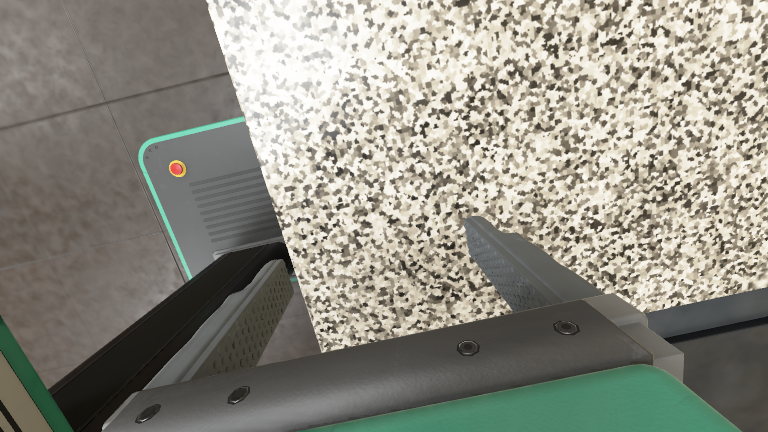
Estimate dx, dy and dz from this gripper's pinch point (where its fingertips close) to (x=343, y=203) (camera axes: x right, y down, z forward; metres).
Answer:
(-0.033, -0.036, 0.093)

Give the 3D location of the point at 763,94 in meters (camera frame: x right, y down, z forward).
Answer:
(0.330, -0.106, 0.263)

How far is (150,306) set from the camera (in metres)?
1.25

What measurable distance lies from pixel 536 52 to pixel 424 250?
0.19 m

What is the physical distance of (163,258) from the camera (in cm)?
119.8

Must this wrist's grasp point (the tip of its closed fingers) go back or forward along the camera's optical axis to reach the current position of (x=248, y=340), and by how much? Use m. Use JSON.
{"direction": "back", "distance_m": 0.058}

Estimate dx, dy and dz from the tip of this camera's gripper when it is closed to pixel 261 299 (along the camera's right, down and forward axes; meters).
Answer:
(-0.054, 0.015, -0.040)

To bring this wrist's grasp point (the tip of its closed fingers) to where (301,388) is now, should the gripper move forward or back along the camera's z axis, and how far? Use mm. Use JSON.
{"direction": "back", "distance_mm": 121}

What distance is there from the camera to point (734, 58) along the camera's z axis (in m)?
0.26

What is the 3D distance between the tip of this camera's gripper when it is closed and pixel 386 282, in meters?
0.12

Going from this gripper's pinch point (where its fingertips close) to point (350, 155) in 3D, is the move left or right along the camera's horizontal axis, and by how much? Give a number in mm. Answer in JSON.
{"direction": "left", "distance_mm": 25}

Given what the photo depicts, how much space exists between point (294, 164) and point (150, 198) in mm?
1182

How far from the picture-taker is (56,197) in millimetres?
1126

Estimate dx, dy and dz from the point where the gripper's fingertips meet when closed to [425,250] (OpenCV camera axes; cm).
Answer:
(4.4, 0.8, 10.6)

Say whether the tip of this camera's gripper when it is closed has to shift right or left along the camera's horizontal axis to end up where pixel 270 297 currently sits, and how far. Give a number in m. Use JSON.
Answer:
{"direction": "left", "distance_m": 0.053}

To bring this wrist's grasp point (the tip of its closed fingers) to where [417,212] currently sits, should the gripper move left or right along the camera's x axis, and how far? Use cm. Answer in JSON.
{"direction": "right", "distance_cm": 3.5}

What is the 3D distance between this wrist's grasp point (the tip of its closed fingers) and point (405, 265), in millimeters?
115

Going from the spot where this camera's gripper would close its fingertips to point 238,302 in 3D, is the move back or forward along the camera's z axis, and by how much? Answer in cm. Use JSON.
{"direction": "back", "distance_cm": 4.9}

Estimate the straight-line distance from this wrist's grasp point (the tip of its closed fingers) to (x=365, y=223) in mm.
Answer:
100

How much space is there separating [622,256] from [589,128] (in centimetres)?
13.3
